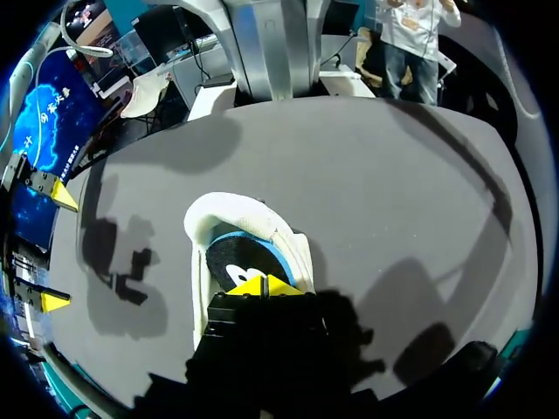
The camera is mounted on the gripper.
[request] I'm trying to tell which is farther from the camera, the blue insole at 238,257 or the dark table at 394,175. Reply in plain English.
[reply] Probably the dark table.
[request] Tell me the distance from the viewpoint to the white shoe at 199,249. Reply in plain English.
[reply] 11.7 centimeters, roughly.
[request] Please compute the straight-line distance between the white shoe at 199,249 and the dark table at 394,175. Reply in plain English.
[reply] That's roughly 24.5 centimeters.
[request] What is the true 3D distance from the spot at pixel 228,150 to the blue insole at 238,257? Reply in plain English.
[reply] It's about 19.7 centimeters.
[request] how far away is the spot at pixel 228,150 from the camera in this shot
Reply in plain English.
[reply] It's roughly 26.5 centimeters from the lens.
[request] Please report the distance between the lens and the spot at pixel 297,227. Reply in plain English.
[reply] 20.3 centimeters.
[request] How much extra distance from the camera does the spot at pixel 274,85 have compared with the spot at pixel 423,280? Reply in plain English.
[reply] Around 36.7 centimeters deeper.
